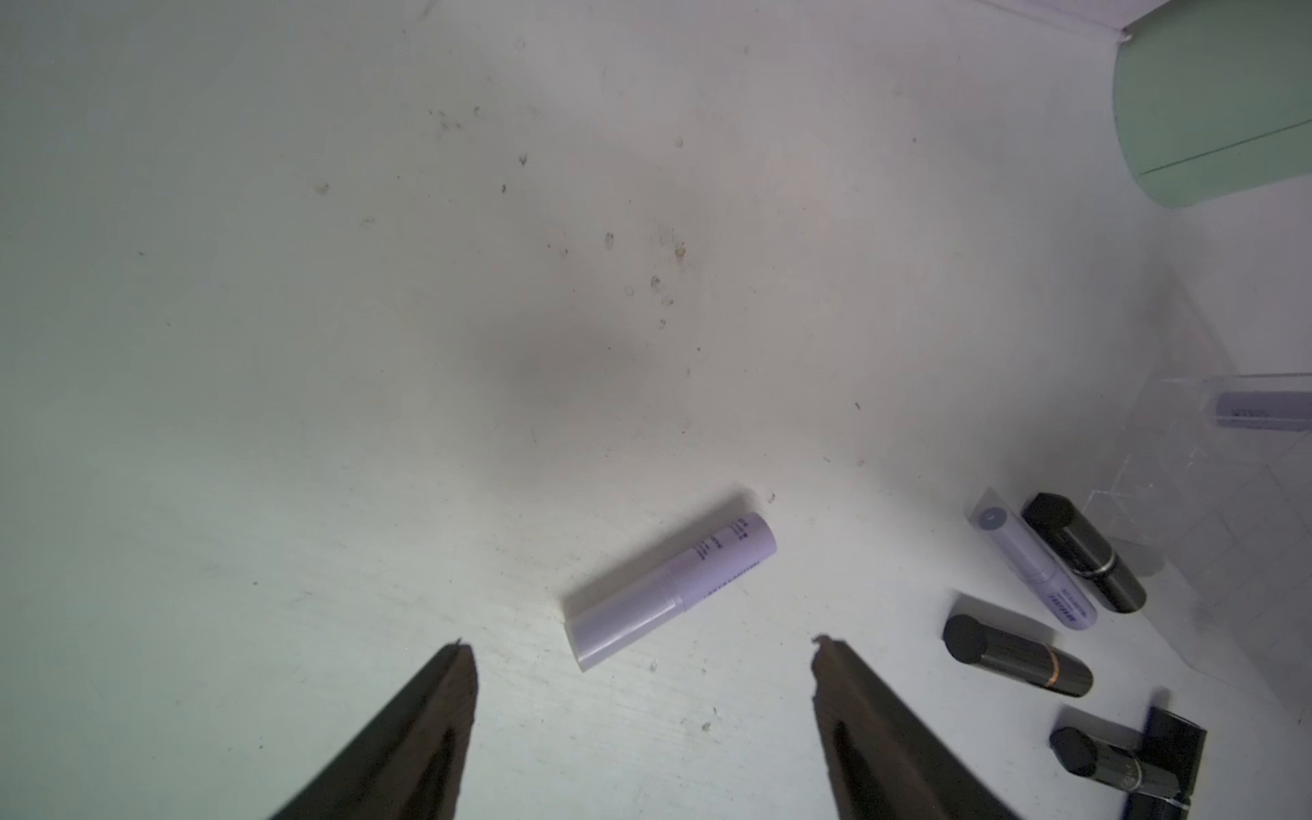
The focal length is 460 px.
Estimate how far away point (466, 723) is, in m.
0.09
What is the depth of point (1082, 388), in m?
0.24
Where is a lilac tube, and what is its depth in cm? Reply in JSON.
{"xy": [717, 559], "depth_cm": 16.6}
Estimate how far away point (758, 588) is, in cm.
18.9
